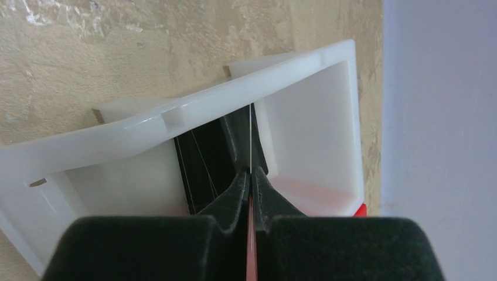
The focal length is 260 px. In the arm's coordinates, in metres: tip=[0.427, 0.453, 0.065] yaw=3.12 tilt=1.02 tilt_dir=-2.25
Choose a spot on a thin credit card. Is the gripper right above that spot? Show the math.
Thin credit card: at (251, 134)
Where the gripper would land: (208, 159)
Offset right in the picture ≈ 0.041 m
Offset up in the picture ≈ 0.015 m
Picture right, in the arm's axes = (cos(yaw), sin(yaw)) = (cos(3.12), sin(3.12)) = (-1.000, 0.022)
Picture up, in the arm's axes = (-sin(yaw), cos(yaw)) = (-0.022, -1.000)
Move = offset right × picture right + offset up × picture up = 0.041 × (-1.000, 0.022) + 0.015 × (-0.022, -1.000) = (-0.041, -0.014) m
Goal = tip + move = (0.427, 0.453) + (-0.041, -0.014) = (0.386, 0.439) m
Distance to move = √((-0.041)² + (-0.014)²) = 0.043 m
Lined up (within 0.02 m)? 0.043 ≥ 0.02, so no
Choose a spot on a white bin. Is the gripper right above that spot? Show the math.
White bin: at (175, 117)
Where the gripper would land: (208, 159)
Offset right in the picture ≈ -0.062 m
Offset up in the picture ≈ 0.035 m
Picture right, in the arm's axes = (cos(yaw), sin(yaw)) = (cos(3.12), sin(3.12)) = (-1.000, 0.022)
Picture up, in the arm's axes = (-sin(yaw), cos(yaw)) = (-0.022, -1.000)
Move = offset right × picture right + offset up × picture up = -0.062 × (-1.000, 0.022) + 0.035 × (-0.022, -1.000) = (0.061, -0.036) m
Goal = tip + move = (0.427, 0.453) + (0.061, -0.036) = (0.488, 0.417) m
Distance to move = √(0.061² + (-0.036)²) = 0.071 m
Lined up (within 0.02 m)? 0.071 ≥ 0.02, so no
